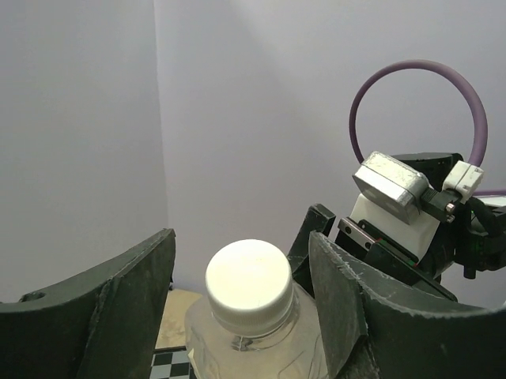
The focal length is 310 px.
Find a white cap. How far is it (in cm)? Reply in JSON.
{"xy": [248, 274], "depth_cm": 13.8}
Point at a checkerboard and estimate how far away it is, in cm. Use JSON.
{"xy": [171, 363], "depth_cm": 59.6}
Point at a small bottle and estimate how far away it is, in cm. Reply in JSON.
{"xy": [254, 329], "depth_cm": 12.9}
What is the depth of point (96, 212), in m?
0.739
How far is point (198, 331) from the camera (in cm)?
16.1
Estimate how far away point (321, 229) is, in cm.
24.1
